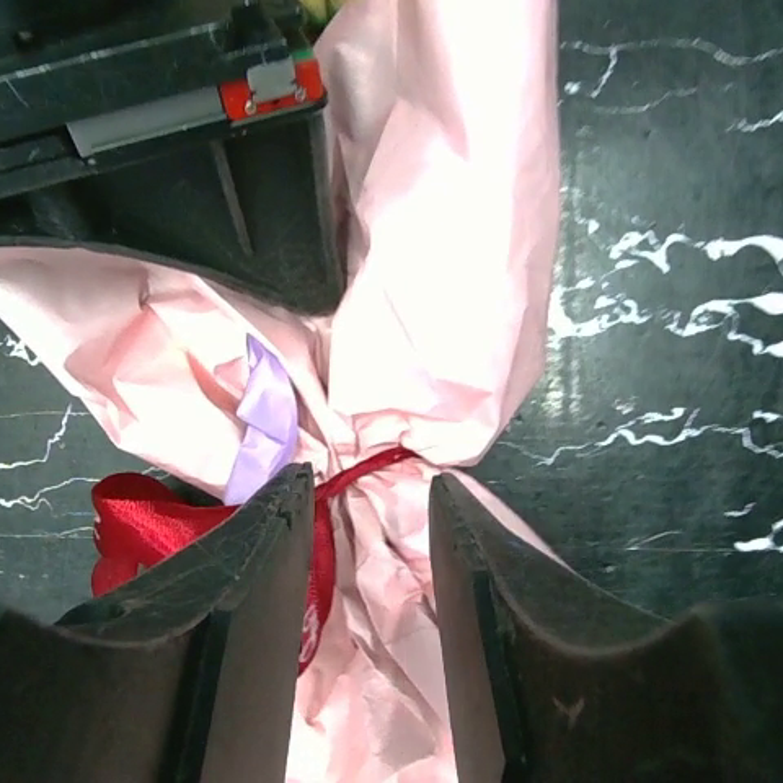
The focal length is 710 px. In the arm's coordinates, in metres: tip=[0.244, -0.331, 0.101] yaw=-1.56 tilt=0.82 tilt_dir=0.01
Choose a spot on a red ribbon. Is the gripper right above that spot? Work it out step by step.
Red ribbon: at (149, 530)
Spot straight below the gripper: (370, 452)
Offset right in the image ≈ -0.056 m
Offset up in the image ≈ -0.018 m
Image right, in the arm's axes = (cos(yaw), sin(yaw)) = (cos(-1.56), sin(-1.56)) = (0.011, -1.000)
Image up, in the arm's axes = (-sin(yaw), cos(yaw)) = (1.000, 0.011)
Move = offset right * image right + offset up * image up = -0.056 * (0.011, -1.000) + (-0.018) * (1.000, 0.011) = (-0.019, 0.056) m
New position = tip + move = (0.244, -0.331) + (-0.019, 0.056) = (0.225, -0.275) m
Distance to move = sqrt((-0.019)^2 + 0.056^2) = 0.059 m
Lined up (within 0.02 m)? 0.059 >= 0.02, so no
